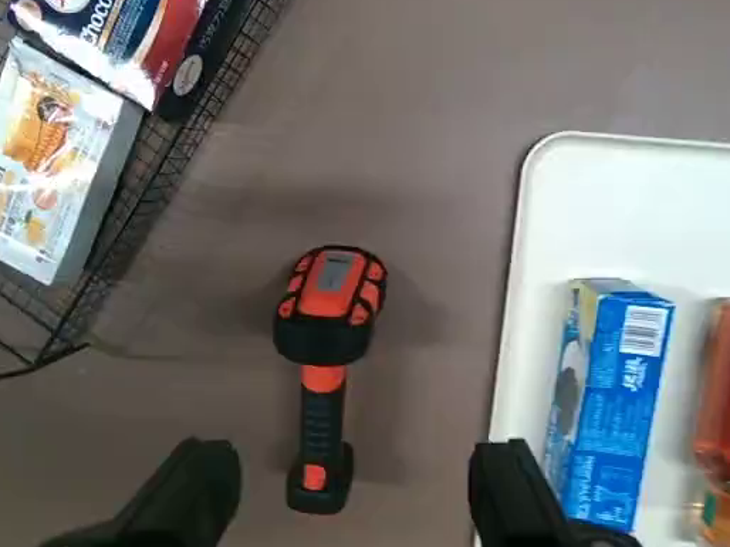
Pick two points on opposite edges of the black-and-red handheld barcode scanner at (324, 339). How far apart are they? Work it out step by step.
Real size ≈ 19.8 cm
Edge pixels: (294, 507), (341, 245)
Apparent size = √((341 − 294)² + (507 − 245)²) = 266 px
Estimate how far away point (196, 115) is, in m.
0.426
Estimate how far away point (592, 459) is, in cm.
39.3
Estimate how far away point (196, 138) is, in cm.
43.3
